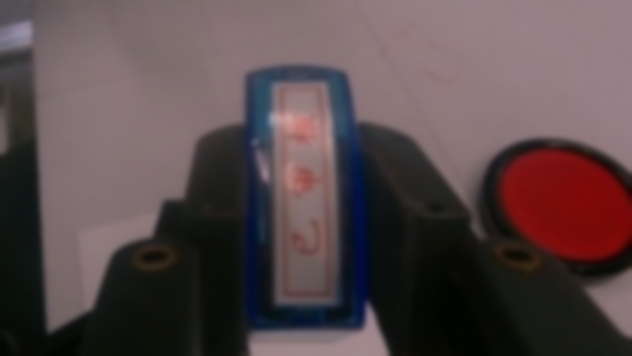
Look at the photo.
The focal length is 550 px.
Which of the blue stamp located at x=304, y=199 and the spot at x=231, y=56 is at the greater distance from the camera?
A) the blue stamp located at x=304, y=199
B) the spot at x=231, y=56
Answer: B)
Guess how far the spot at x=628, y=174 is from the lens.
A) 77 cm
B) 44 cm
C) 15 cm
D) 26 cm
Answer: D)
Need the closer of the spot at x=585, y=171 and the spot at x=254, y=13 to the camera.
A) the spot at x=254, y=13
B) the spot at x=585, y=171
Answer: B)
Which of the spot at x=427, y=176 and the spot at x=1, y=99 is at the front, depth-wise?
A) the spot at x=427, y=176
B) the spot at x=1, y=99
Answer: A)
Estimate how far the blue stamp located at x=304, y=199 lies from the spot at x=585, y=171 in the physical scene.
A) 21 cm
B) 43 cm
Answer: A)
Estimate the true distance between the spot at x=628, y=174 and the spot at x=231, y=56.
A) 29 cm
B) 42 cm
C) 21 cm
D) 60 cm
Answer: C)
